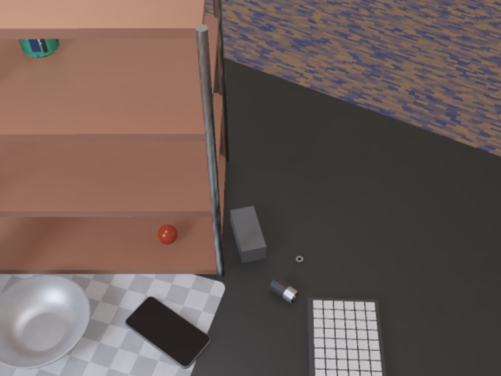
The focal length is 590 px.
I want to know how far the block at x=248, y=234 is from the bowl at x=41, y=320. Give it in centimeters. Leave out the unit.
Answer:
41.2
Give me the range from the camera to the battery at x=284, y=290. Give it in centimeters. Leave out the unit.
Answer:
108.1
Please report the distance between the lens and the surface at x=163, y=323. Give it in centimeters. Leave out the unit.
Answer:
105.4
